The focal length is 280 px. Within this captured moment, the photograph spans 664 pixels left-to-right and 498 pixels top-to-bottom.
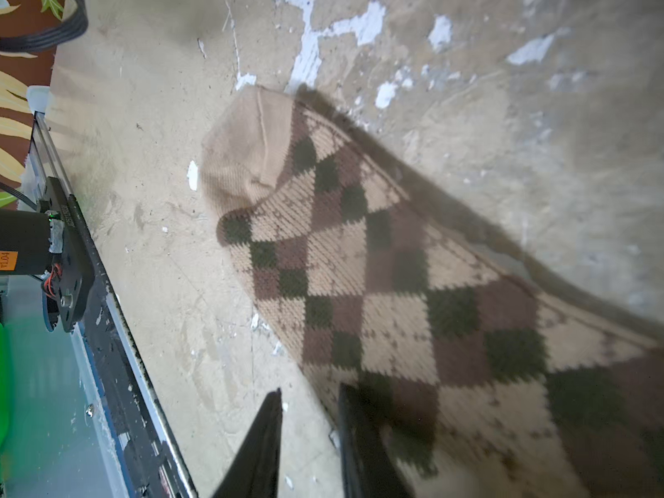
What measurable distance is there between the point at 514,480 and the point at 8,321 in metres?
0.738

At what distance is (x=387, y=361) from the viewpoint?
92 millimetres

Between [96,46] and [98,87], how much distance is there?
0.164 ft

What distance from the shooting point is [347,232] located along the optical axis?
100mm

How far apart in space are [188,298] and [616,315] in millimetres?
173

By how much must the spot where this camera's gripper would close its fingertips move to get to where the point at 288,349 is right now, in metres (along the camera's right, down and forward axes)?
(-0.010, -0.012, 0.019)

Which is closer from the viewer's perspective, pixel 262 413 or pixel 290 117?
pixel 262 413

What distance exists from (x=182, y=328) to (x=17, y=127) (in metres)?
0.552

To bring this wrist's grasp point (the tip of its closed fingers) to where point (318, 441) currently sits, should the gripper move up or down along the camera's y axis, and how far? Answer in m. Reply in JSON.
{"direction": "down", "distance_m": 0.018}

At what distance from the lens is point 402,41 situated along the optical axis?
95 millimetres

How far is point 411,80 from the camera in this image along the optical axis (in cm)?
9.2

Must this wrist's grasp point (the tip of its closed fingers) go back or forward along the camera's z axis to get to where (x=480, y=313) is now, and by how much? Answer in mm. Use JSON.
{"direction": "back", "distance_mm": 17}

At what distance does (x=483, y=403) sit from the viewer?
0.078m

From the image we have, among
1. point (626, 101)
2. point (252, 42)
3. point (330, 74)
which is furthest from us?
point (252, 42)

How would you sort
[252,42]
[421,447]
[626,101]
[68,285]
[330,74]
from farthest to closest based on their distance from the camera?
1. [68,285]
2. [252,42]
3. [330,74]
4. [421,447]
5. [626,101]

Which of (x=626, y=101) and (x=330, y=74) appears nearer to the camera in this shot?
(x=626, y=101)

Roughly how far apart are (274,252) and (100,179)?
0.242 meters

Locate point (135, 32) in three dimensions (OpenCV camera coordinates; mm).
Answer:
(-163, -167, 216)

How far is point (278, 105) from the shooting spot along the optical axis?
0.119m

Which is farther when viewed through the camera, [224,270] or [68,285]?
[68,285]

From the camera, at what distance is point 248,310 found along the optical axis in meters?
0.129

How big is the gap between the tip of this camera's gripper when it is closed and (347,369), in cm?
1.8

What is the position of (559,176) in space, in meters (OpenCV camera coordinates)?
(0.054, -0.016, 0.072)

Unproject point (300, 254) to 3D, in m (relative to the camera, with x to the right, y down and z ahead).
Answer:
(-0.013, 0.002, 0.112)

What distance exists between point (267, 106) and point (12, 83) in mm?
566

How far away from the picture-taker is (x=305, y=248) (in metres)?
0.110

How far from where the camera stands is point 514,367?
0.074 metres
